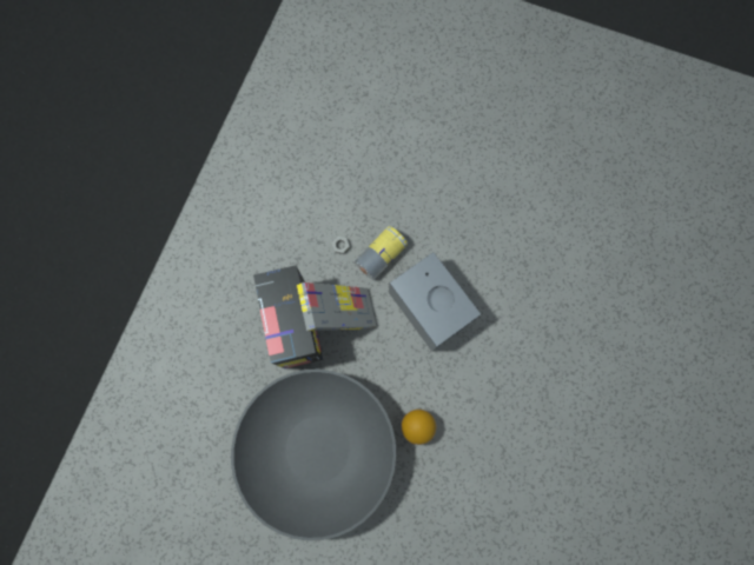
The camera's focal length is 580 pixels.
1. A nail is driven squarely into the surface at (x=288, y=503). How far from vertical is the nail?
43 deg
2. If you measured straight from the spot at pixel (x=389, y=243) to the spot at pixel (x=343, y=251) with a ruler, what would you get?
6.1 cm
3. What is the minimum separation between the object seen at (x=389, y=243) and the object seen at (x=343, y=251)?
1.9 cm
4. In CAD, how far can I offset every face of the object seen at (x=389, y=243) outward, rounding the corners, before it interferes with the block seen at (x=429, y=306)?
2.2 cm
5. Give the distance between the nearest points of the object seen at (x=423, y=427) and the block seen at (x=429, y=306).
7.0 cm
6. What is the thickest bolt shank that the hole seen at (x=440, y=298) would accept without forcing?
3.1 cm
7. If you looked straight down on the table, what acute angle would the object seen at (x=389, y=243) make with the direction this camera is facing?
42 deg
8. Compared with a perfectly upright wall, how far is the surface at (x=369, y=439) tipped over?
50 deg
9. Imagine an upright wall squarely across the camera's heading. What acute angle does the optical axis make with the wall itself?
12 deg
